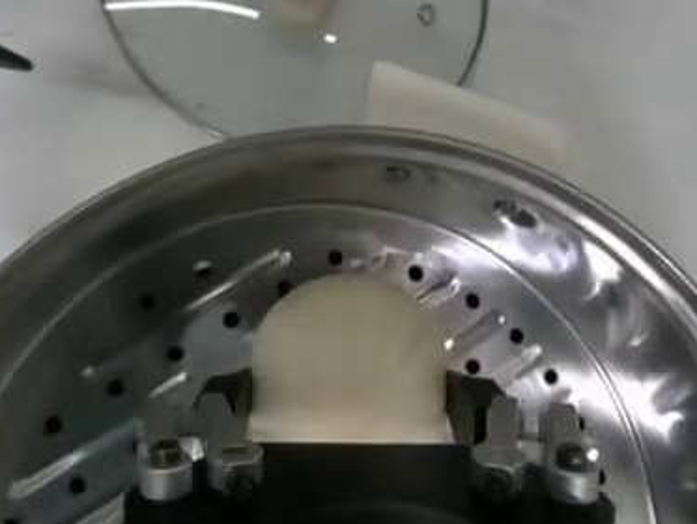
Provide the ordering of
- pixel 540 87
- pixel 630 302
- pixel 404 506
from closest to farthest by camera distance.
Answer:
pixel 404 506, pixel 630 302, pixel 540 87

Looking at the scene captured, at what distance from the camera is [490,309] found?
0.25 meters

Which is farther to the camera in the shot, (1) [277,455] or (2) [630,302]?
(2) [630,302]

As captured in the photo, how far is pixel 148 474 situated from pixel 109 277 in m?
0.08

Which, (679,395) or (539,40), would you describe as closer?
(679,395)

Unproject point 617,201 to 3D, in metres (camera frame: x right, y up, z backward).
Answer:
(0.198, 0.045, -0.460)

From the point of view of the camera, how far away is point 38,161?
1.207 feet

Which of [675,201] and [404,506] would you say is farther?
[675,201]

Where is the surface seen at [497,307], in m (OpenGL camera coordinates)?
(0.061, -0.018, -0.253)

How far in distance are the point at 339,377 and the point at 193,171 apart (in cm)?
8.9

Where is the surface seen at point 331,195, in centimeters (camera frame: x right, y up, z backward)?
(-0.6, 2.4, -21.9)

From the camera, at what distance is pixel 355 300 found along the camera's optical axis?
0.23 meters

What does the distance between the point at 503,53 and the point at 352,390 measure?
1.075 feet

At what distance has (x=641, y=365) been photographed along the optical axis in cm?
22.2

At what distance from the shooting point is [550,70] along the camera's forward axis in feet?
1.52

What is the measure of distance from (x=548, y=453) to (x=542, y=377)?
9.8cm

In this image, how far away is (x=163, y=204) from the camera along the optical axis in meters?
0.20

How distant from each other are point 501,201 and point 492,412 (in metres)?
0.07

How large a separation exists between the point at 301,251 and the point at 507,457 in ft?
0.39

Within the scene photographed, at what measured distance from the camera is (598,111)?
1.534ft

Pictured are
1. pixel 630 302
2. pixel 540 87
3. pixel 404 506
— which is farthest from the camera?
pixel 540 87

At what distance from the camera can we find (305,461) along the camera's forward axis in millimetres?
157

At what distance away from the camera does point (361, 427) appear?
216 mm
